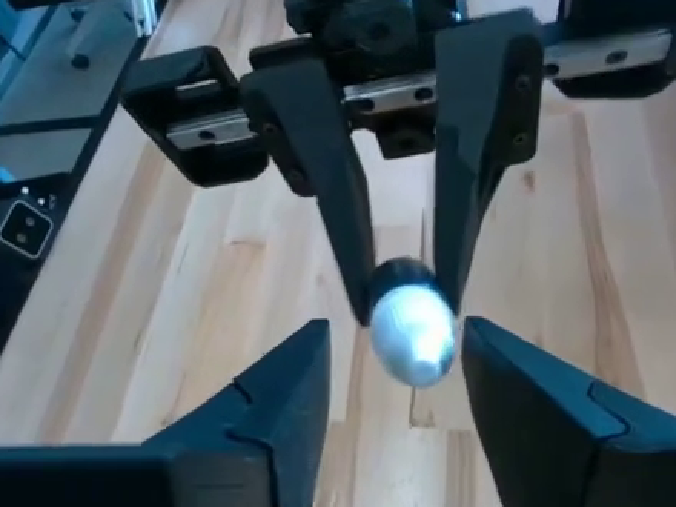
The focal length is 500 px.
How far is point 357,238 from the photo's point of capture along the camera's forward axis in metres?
0.135

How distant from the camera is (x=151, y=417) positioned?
37.5 centimetres

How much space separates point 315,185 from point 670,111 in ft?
1.256

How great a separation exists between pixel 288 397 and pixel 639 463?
43 millimetres

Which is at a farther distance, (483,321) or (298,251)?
(298,251)

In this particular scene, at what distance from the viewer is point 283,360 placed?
0.271 feet

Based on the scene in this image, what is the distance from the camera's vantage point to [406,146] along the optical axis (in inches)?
7.42

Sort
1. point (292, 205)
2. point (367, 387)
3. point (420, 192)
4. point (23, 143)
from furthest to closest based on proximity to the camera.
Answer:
1. point (23, 143)
2. point (292, 205)
3. point (420, 192)
4. point (367, 387)

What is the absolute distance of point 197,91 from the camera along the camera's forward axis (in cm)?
18.3

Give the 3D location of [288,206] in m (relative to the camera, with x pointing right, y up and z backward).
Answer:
(-0.043, 0.041, -0.443)

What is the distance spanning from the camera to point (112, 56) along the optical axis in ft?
7.617

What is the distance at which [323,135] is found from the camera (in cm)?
14.7

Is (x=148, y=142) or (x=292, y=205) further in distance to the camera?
(x=148, y=142)

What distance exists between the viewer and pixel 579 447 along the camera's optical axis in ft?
0.203

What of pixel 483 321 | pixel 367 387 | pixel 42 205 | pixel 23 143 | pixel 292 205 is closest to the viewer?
pixel 483 321

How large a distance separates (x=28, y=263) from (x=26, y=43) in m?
2.606

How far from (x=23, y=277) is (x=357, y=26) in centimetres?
45.1

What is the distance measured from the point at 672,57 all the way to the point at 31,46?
3033 mm

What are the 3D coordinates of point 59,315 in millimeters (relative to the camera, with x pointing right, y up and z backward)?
(-245, -55, -448)

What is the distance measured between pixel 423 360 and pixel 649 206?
0.343 m

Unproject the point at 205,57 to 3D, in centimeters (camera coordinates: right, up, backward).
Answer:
(-4.3, 6.3, -16.4)

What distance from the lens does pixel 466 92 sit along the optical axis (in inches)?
5.35
